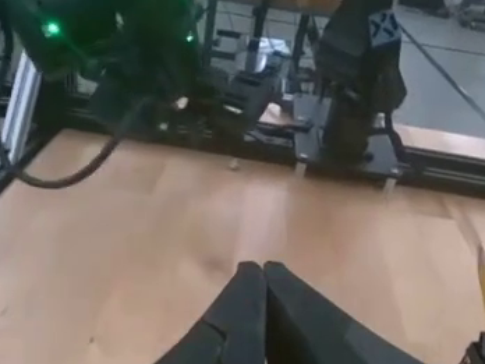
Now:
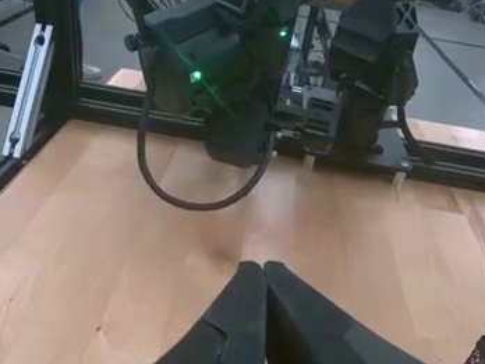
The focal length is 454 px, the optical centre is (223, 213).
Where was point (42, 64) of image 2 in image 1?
[33, 75]
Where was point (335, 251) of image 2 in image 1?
[327, 258]
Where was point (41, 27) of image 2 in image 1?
hidden
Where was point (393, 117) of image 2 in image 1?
[382, 125]
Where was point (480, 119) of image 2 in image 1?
[470, 124]
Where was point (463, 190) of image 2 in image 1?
[453, 195]
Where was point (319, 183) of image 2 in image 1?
[310, 190]
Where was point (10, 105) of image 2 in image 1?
[2, 115]
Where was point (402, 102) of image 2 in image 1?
[389, 110]
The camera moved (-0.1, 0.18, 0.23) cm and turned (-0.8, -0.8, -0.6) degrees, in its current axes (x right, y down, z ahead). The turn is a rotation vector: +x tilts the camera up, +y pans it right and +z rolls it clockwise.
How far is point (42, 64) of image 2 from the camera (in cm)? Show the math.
Match in image 1: (33, 75)
Lens distortion: small
With the camera's turn undone = (33, 75) rotated by (0.8, 0.8, 0.6) degrees = (41, 67)
Disparity in y = 67 - 64 = 3 px, too small to triangulate
Depth: about 49.0 cm
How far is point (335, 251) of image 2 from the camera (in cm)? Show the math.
Match in image 1: (327, 258)
Lens distortion: small
With the camera's turn undone = (327, 258) rotated by (0.8, 0.8, 0.6) degrees = (333, 253)
Disparity in x = 333 - 335 = -2 px, too small to triangulate
Depth: about 41.4 cm
